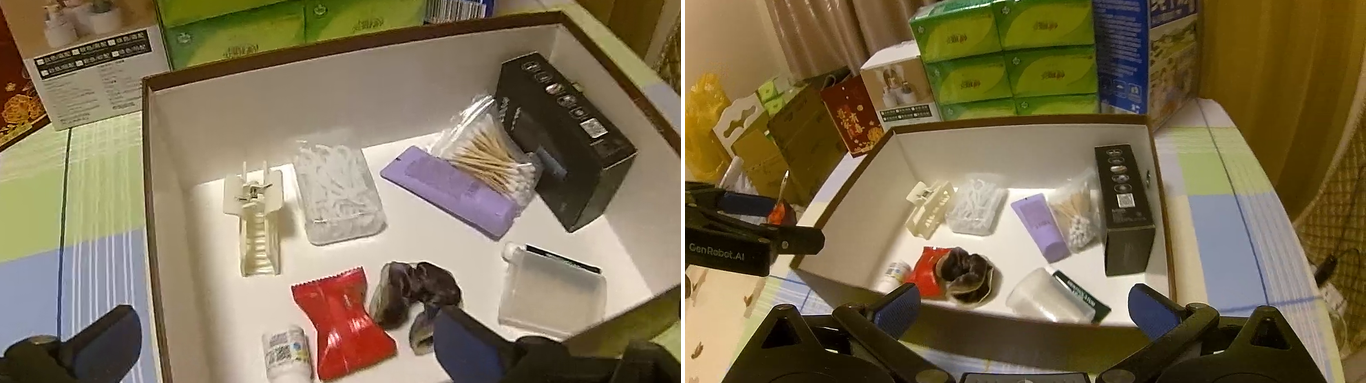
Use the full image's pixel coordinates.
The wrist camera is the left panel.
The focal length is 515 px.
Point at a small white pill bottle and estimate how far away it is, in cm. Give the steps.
Location: (287, 365)
Edges: (266, 371), (312, 365)
Span in pixels = sqrt((312 - 266)^2 + (371 - 365)^2) = 46 px
True span ≈ 2.9 cm
Distance = focal length * true span / span in pixels = 515 * 2.9 / 46 = 32.5 cm
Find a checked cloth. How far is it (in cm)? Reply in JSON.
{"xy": [22, 232], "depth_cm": 40.5}
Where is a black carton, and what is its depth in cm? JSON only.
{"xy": [564, 135], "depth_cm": 33.7}
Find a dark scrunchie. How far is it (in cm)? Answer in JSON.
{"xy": [413, 295], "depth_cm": 32.0}
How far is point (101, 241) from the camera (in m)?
0.40
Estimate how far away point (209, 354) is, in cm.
32.3
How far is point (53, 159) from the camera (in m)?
0.46
